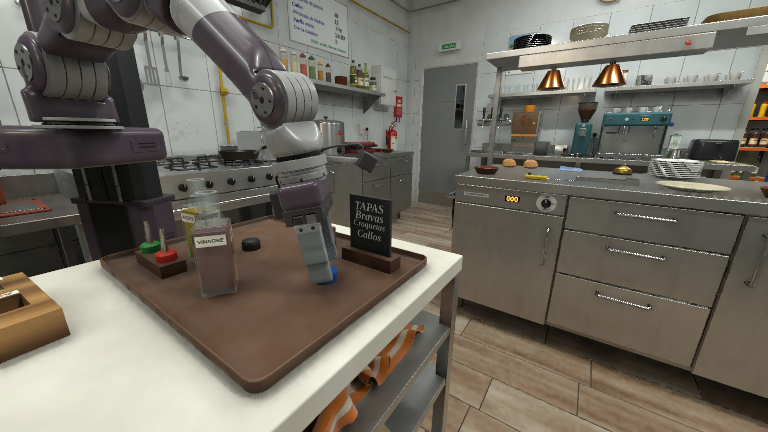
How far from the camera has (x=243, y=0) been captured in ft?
7.37

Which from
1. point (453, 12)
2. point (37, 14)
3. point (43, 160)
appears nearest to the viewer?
point (43, 160)

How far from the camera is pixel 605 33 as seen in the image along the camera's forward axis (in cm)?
147.7

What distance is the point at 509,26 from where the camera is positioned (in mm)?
3536

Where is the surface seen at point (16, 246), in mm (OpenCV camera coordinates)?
(-1987, 165, 1580)

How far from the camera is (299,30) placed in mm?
2773

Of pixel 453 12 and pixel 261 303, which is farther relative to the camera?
pixel 453 12

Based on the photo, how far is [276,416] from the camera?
0.23 m

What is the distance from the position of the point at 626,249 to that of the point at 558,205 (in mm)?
312

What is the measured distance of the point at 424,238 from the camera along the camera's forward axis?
316.1cm

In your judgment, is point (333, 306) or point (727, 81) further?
point (727, 81)

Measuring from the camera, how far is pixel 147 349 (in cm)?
29.5

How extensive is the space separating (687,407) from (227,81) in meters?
3.33

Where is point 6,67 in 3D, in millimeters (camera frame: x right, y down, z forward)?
(-1886, -742, 1460)

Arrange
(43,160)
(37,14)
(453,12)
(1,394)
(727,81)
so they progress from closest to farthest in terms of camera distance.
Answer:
(1,394), (43,160), (37,14), (727,81), (453,12)

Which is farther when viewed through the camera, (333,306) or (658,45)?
(658,45)

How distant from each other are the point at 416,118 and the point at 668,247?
3.75 m

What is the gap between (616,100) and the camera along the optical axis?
3.13 metres

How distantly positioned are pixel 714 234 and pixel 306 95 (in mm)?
1511

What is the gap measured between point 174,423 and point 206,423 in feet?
0.08

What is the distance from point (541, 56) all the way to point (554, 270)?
109.9 centimetres

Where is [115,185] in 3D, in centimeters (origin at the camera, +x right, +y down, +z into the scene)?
(-73.6, -8.4, 80.1)

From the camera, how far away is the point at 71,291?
0.40 m
